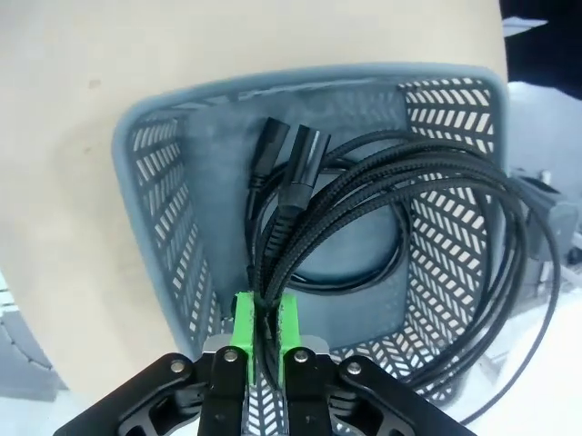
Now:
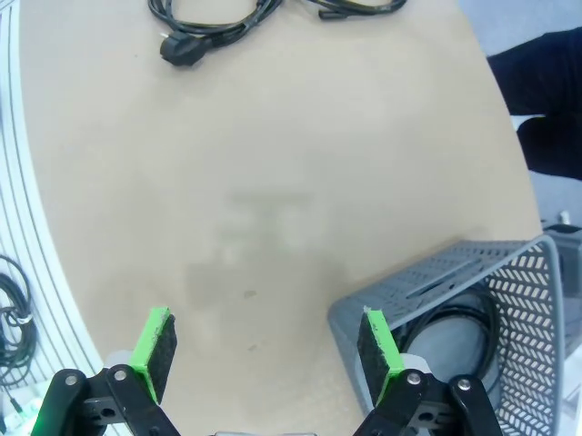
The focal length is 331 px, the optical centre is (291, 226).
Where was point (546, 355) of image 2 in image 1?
[468, 275]
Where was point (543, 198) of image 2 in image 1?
[529, 148]
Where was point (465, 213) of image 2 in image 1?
[401, 51]
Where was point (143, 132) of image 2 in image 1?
out of view
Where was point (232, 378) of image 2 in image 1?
[63, 185]
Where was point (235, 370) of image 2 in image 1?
[66, 175]
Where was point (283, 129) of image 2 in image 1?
out of view
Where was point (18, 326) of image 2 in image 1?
out of view
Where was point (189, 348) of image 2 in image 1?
[28, 142]
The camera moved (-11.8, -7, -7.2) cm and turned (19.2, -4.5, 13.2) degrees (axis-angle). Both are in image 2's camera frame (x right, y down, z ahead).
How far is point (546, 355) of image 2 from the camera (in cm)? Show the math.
Same point in image 1: (468, 275)
Lens distortion: too large to triangulate
Depth ≈ 27.4 cm
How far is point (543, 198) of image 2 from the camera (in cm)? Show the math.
Same point in image 1: (529, 148)
Lens distortion: too large to triangulate
Depth ≈ 135.6 cm
